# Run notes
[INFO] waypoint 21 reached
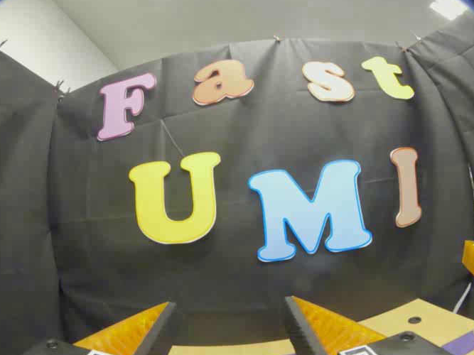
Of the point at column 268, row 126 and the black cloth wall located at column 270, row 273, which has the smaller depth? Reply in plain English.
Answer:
The black cloth wall located at column 270, row 273, I think.
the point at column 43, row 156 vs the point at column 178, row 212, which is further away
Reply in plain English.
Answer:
That would be the point at column 43, row 156.
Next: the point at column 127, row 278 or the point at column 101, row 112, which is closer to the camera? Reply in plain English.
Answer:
It's the point at column 127, row 278.
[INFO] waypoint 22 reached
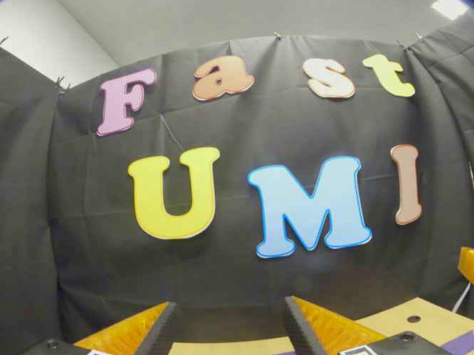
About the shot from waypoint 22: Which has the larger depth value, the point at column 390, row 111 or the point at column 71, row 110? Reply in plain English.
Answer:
The point at column 71, row 110, it's more distant.
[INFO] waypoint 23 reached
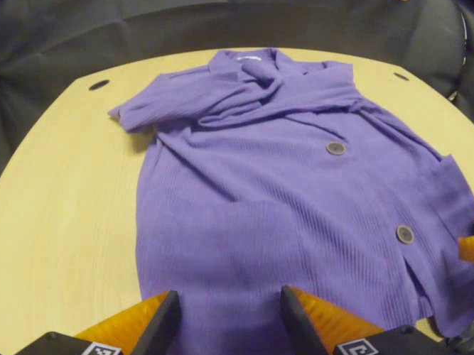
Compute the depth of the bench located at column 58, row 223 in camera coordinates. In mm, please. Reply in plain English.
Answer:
It's about 199 millimetres away.
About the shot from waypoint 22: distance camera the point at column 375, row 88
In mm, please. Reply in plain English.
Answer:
Roughly 809 millimetres from the viewpoint.
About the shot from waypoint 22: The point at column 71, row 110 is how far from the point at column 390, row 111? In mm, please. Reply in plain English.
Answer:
~1536 millimetres
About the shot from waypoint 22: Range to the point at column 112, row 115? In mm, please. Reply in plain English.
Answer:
About 895 millimetres.
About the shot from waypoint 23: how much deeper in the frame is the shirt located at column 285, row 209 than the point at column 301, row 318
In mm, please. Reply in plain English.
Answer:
About 100 millimetres.
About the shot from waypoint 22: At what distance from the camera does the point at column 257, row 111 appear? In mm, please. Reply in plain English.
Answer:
It's 824 millimetres away.
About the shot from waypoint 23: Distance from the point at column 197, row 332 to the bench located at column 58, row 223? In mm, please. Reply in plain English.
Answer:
Looks like 208 millimetres.
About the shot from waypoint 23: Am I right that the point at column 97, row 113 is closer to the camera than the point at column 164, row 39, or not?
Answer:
yes
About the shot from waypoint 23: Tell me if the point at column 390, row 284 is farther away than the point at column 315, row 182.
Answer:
no
